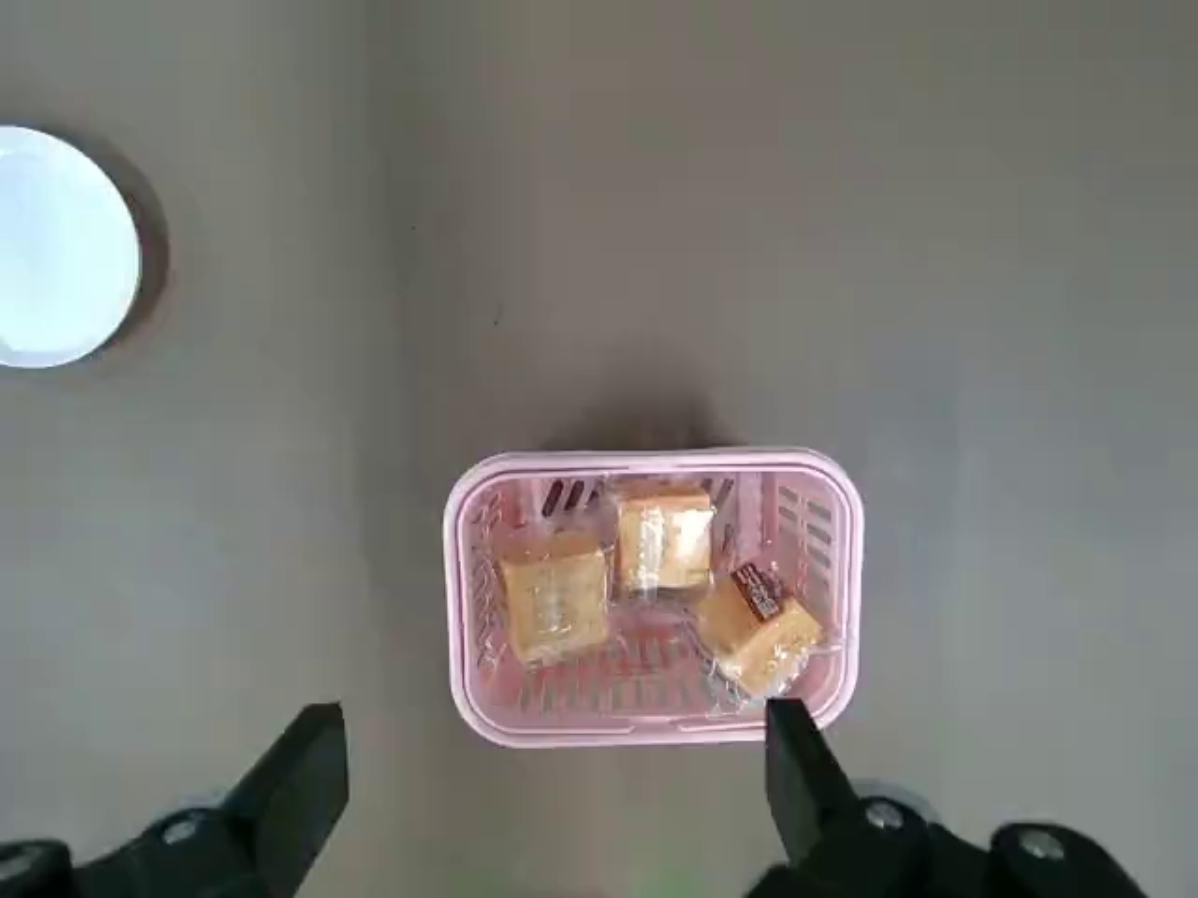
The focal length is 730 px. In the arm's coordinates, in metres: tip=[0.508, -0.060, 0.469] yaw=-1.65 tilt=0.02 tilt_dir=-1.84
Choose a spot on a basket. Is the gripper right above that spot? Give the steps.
Basket: pixel (633, 693)
Where the gripper would land: (580, 479)
Gap right in the image ~ 0.036 m
Gap up in the image ~ -0.169 m
Image right, in the arm's axes = (cos(yaw), sin(yaw)) = (cos(-1.65), sin(-1.65)) = (-0.079, -0.997)
Image up, in the arm's axes = (-sin(yaw), cos(yaw)) = (0.997, -0.079)
Move = gap right * image right + gap up * image up = 0.036 * (-0.079, -0.997) + (-0.169) * (0.997, -0.079) = (-0.171, -0.023) m
Goal = tip + move = (0.508, -0.060) + (-0.171, -0.023) = (0.337, -0.083) m
Distance to move = sqrt((-0.171)**2 + (-0.023)**2) = 0.173 m
Lined up (within 0.02 m)? 0.173 >= 0.02, so no
